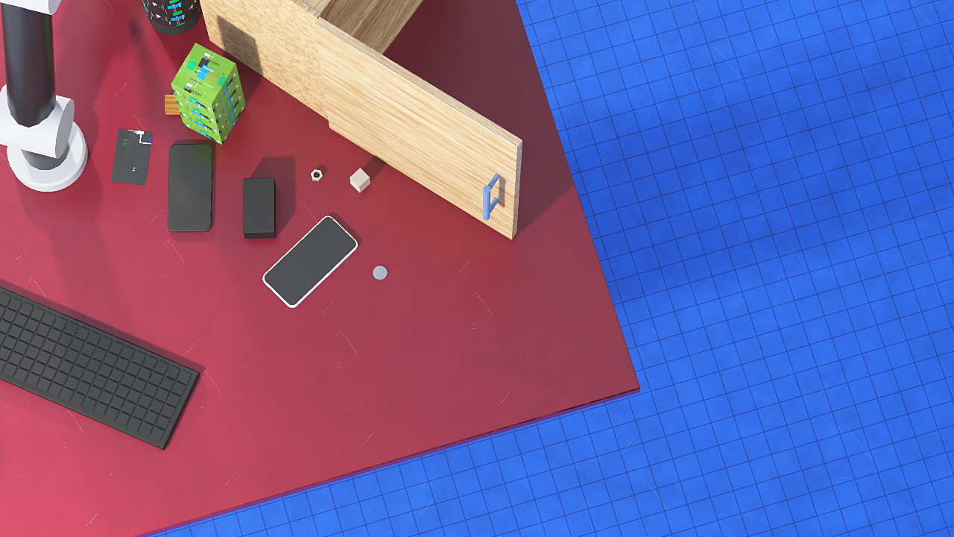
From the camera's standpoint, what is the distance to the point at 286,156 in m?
4.385

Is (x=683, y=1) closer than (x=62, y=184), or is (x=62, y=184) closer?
(x=62, y=184)

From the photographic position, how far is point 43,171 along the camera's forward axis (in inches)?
170.88

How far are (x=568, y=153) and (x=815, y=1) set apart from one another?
0.558 metres

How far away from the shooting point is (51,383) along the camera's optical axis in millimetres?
4275

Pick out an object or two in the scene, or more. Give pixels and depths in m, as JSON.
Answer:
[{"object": "card", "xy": [132, 156], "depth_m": 4.383}, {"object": "coin", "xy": [379, 272], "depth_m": 4.335}]

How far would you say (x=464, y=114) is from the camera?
3904mm

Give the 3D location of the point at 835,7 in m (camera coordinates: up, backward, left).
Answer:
(0.492, -5.314, -0.676)

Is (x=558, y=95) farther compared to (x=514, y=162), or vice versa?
(x=558, y=95)

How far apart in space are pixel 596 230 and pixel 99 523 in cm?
132.6

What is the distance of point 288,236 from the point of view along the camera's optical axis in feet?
14.277

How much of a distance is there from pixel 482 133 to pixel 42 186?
0.793 meters

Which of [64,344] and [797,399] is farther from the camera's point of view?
[797,399]

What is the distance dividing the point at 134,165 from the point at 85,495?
1.719ft

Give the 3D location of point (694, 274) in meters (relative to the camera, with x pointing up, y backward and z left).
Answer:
(-0.010, -5.178, -0.400)

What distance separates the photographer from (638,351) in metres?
5.140

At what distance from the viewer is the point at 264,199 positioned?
170.45 inches

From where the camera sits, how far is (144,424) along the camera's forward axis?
4257mm
